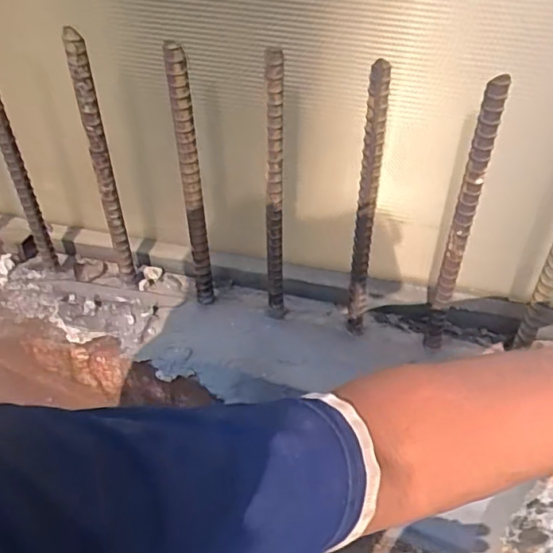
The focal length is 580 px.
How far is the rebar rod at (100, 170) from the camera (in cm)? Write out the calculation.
Edges: (69, 26), (127, 284)
Real size ≈ 30.0 cm
Size in the image = √((127 - 69)² + (284 - 26)²) = 264 px
Depth = focal length · real size / size in the image = 580 · 30.0 / 264 = 65.9 cm
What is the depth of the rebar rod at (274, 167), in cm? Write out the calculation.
Edges: (274, 48), (276, 318)
Real size ≈ 29.6 cm
Size in the image = √((276 - 274)² + (318 - 48)²) = 270 px
Depth = focal length · real size / size in the image = 580 · 29.6 / 270 = 63.6 cm
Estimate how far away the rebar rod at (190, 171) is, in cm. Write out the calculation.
Edges: (172, 41), (207, 305)
Real size ≈ 29.7 cm
Size in the image = √((207 - 172)² + (305 - 41)²) = 266 px
Depth = focal length · real size / size in the image = 580 · 29.7 / 266 = 64.8 cm
